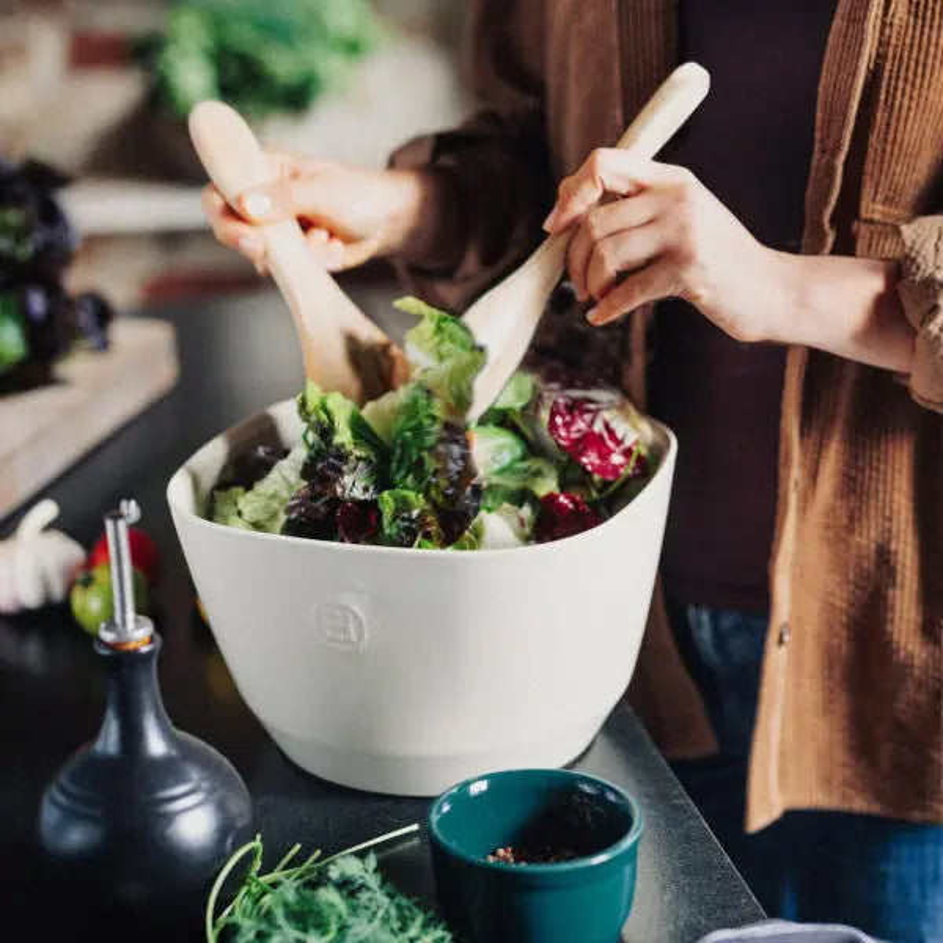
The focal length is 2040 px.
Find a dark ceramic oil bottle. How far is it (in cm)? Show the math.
Location: (140, 785)
Edges: (124, 502), (146, 923)
Apparent size = √((146 - 124)² + (923 - 502)²) = 422 px
Actual size ≈ 18.2 cm
Distance = focal length · actual size / apparent size = 2040 · 18.2 / 422 = 88.0 cm
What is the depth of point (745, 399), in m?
1.213
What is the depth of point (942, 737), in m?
1.171
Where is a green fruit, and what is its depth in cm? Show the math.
Location: (101, 598)
Edges: (71, 605), (146, 585)
Apparent size = √((146 - 71)² + (605 - 585)²) = 78 px
Actual size ≈ 4.5 cm
Distance = focal length · actual size / apparent size = 2040 · 4.5 / 78 = 117.7 cm
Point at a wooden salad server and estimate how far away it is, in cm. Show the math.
Location: (549, 258)
Edges: (470, 421), (697, 66)
Apparent size = √((697 - 470)² + (421 - 66)²) = 421 px
Actual size ≈ 21.9 cm
Distance = focal length · actual size / apparent size = 2040 · 21.9 / 421 = 106.1 cm
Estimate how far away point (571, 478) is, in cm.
104.5
